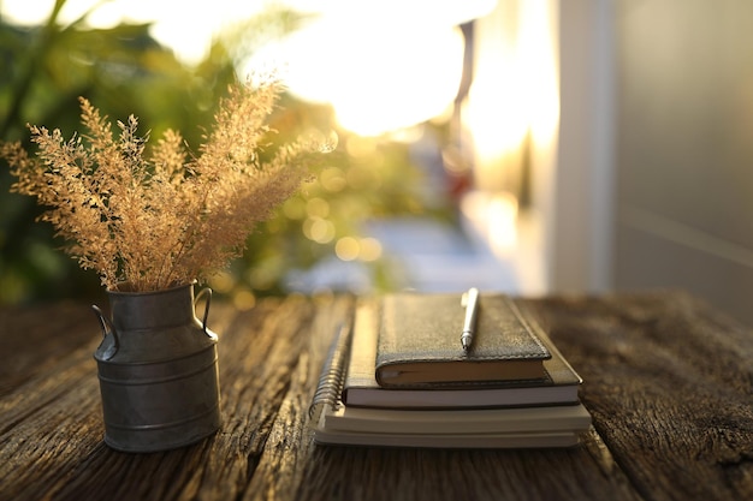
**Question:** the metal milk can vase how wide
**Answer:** 69 mm, roughly.

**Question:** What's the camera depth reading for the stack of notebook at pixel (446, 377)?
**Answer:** Maybe 647 mm.

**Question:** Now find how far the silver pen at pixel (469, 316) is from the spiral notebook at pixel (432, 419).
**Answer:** They're about 94 mm apart.

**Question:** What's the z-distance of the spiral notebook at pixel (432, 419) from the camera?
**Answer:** The spiral notebook at pixel (432, 419) sits about 637 mm away.

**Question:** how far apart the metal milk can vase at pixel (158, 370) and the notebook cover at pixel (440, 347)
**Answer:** Somewhere around 165 mm.

